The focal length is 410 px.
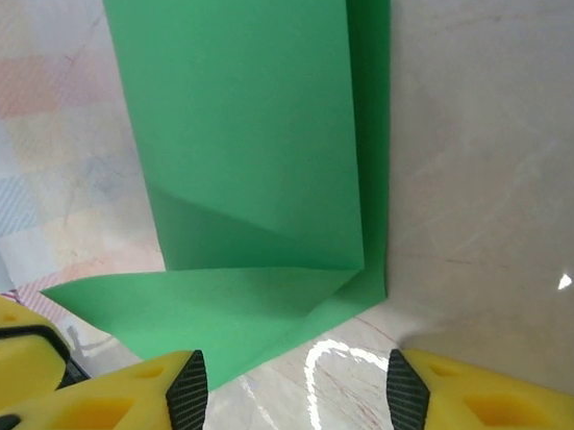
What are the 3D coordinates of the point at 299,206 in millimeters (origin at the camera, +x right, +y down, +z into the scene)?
(3, -2, 94)

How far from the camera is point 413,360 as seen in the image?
3.14 inches

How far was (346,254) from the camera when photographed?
0.089 meters

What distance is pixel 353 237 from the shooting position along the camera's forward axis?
0.281ft

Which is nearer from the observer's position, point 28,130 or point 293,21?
point 293,21

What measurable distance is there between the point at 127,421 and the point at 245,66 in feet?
0.236

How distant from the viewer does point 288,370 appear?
12.8 centimetres

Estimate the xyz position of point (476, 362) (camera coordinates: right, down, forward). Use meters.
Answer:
(0.036, 0.028, 0.077)

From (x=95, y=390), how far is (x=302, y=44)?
0.073 m

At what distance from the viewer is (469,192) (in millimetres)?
67

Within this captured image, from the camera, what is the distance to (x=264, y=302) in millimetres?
106

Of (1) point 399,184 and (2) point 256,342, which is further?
(2) point 256,342

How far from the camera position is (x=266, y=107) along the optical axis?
9.1 cm

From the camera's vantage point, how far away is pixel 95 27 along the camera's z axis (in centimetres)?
14.1

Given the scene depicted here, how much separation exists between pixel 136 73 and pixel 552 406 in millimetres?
130

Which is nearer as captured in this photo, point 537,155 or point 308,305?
point 537,155

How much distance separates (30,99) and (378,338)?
0.229m
